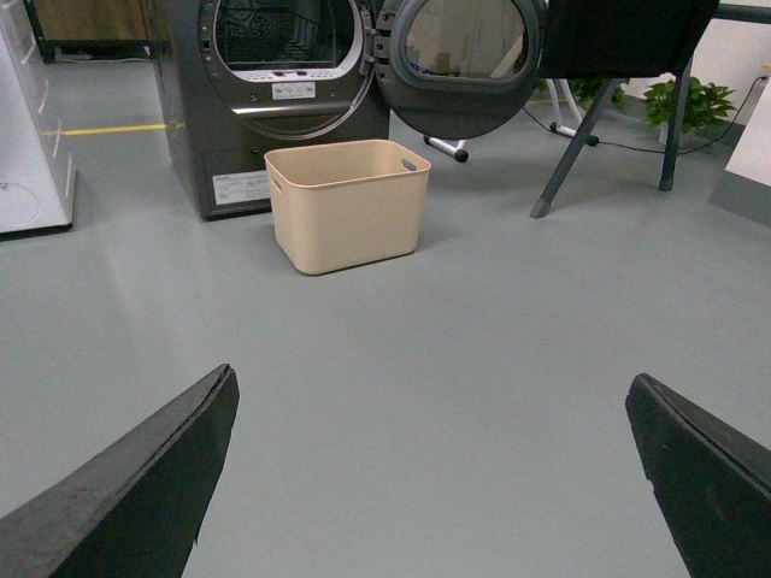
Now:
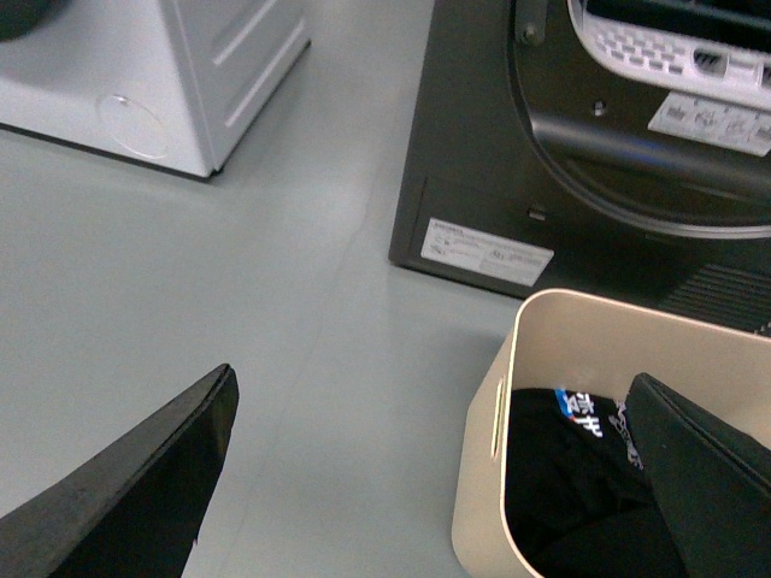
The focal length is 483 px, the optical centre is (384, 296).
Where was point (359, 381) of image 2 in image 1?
[327, 525]
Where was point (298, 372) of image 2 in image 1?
[264, 527]
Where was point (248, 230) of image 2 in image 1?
hidden
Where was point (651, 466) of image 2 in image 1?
on the gripper
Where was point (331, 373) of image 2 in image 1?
[298, 523]
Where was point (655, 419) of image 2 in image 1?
on the gripper
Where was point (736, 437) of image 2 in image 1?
on the gripper
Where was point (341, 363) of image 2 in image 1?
[307, 510]
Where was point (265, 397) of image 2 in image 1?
[233, 559]
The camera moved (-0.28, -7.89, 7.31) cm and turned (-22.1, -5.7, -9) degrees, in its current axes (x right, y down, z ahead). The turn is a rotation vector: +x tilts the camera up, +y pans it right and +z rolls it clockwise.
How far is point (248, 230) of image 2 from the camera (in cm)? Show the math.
Match in image 1: hidden, so can't triangulate
Depth by eye ≈ 75.4 cm
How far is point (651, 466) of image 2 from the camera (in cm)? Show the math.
Match in image 1: it moves with the camera, so can't triangulate
Depth by eye ≈ 9.0 cm
